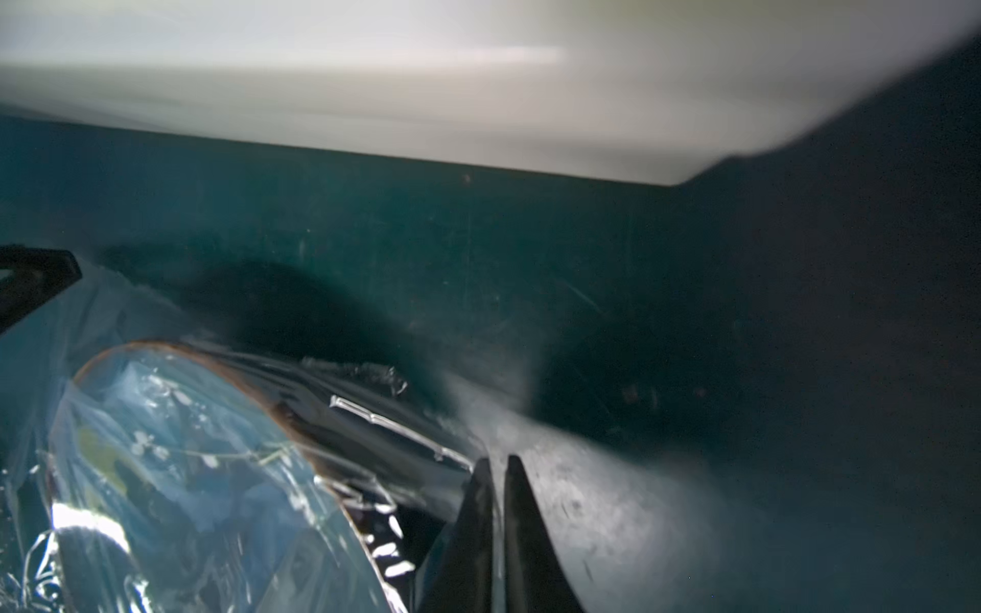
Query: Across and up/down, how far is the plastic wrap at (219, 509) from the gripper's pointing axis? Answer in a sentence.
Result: Move the gripper 0.091 m to the left and 0.023 m down.
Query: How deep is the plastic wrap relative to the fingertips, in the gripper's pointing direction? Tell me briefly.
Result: Approximately 0.010 m.
